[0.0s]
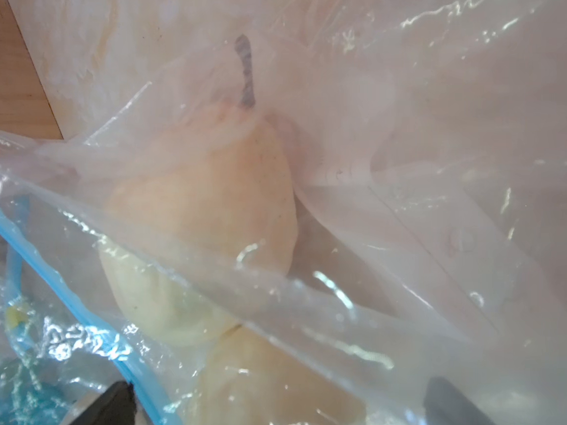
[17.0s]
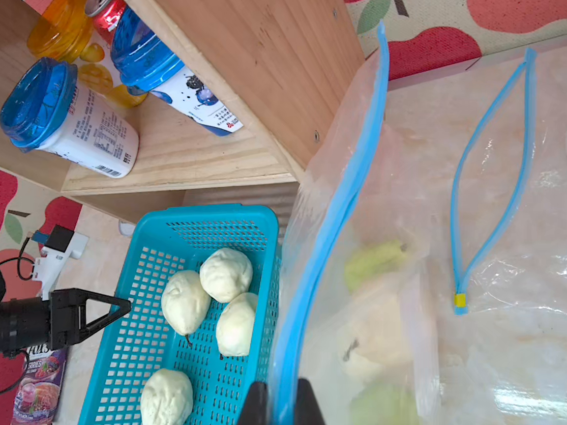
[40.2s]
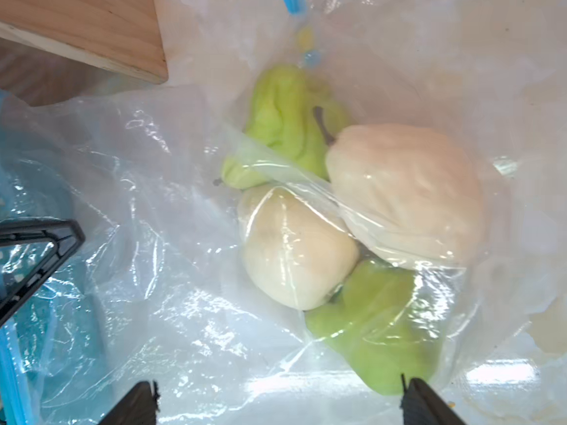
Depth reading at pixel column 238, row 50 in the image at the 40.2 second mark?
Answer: Close to 26.3 cm.
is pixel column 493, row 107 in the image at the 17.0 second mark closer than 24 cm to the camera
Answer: Nope
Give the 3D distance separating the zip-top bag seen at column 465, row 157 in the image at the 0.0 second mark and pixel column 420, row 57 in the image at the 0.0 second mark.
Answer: 3.5 cm or so.
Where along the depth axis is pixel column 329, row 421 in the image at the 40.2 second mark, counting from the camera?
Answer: That's 26.1 cm.
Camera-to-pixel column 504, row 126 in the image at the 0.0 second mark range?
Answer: Roughly 10.3 cm from the viewpoint.
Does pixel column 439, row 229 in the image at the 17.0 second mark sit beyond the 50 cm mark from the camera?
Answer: Nope
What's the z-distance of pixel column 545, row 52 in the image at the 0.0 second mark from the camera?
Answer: I'd estimate 9.5 cm.
